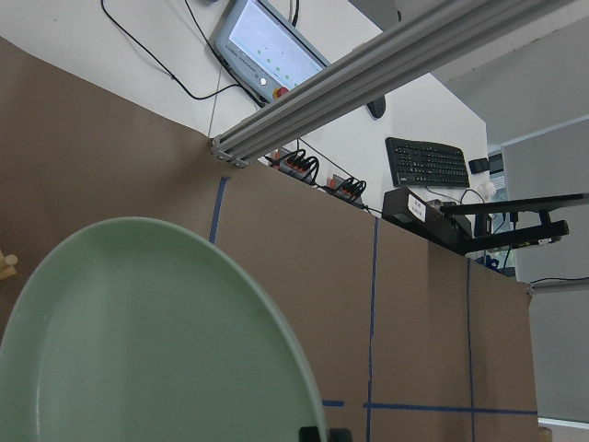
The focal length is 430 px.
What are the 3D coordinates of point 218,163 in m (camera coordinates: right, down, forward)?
(-0.126, -0.099, 0.711)

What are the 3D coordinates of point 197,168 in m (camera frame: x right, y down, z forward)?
(-0.155, -0.086, 0.683)

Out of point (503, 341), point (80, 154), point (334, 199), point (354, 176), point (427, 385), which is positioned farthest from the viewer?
point (503, 341)

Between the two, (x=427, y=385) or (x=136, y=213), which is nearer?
(x=136, y=213)

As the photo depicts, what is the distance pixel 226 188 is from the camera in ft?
2.340

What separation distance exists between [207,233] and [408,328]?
0.541 meters

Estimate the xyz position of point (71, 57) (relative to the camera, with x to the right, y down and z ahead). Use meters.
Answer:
(-0.363, -0.269, 0.693)

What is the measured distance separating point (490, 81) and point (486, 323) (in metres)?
1.600

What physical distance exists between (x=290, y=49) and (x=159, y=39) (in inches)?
12.57

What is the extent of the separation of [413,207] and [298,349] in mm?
1005

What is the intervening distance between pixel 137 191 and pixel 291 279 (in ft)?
1.008

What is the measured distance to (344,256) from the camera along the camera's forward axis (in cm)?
87.6

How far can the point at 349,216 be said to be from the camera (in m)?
0.907

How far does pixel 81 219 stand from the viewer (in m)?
0.557

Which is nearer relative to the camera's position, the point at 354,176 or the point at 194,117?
the point at 194,117

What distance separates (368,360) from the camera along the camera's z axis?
2.839 feet

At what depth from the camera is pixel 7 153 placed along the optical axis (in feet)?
1.690

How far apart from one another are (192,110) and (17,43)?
294 millimetres

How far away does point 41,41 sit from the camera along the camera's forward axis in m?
0.668

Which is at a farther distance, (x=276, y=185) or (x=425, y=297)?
(x=425, y=297)

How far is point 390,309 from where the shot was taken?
941 mm

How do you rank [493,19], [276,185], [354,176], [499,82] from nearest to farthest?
[493,19], [276,185], [354,176], [499,82]

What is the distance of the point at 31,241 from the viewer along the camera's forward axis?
0.515 meters
